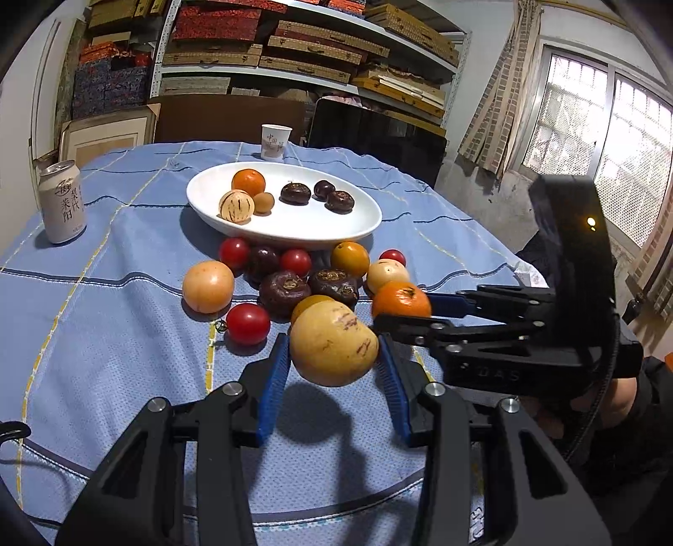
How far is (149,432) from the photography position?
0.05 m

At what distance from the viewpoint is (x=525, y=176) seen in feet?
3.98

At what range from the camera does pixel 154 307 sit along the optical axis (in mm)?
159

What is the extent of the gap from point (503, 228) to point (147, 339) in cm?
171.8

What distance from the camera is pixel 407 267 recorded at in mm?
295

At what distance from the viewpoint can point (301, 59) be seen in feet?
3.40

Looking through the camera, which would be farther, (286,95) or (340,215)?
(286,95)

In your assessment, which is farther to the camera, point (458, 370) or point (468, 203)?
point (468, 203)

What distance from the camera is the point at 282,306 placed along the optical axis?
0.19m

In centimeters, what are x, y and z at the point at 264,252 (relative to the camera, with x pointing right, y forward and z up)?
(-5.8, 21.6, 2.1)

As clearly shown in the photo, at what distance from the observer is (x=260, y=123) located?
117.6cm

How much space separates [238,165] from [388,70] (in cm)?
161.7

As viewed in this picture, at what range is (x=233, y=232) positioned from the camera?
22.4cm

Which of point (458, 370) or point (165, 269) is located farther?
point (165, 269)

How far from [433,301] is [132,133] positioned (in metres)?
1.48

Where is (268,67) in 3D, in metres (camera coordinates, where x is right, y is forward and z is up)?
(-0.342, 1.003, 1.110)

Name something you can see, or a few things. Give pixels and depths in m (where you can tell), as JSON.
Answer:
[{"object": "pale yellow streaked melon", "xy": [334, 344], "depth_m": 0.104}, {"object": "blue tabletop", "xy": [105, 344]}]

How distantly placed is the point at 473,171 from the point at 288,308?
180.0cm
